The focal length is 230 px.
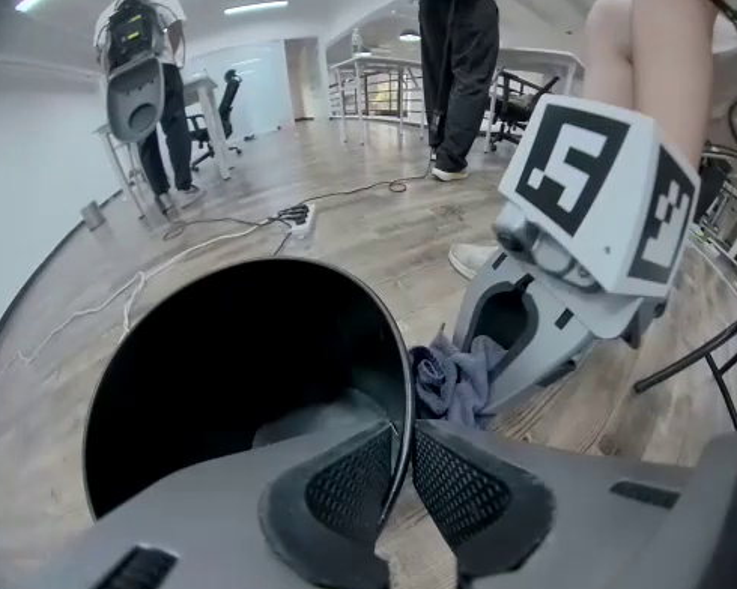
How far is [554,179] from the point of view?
0.248 ft

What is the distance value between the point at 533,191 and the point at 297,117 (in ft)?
18.86

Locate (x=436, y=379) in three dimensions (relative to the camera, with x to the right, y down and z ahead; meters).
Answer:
(0.046, 0.058, 0.144)

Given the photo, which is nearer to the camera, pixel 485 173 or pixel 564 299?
pixel 564 299

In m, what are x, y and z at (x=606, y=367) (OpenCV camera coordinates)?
(0.477, 0.143, 0.296)

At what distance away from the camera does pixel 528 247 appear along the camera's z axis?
0.10 metres

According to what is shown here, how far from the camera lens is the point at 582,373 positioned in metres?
0.30

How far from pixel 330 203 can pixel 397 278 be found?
1.804 feet

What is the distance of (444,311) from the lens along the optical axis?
0.45 metres

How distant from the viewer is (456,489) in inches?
2.60

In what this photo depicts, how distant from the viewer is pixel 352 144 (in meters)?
1.88

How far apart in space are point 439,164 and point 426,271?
81.0cm

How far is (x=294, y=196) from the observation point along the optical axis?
40.35 inches

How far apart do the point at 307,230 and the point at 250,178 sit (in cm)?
110.5

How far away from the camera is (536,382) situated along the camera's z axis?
10.1cm

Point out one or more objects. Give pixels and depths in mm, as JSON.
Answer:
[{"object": "round black plastic trash bin", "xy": [244, 353], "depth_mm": 199}]

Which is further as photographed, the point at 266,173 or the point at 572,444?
the point at 266,173

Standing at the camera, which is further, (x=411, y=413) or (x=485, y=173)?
(x=485, y=173)
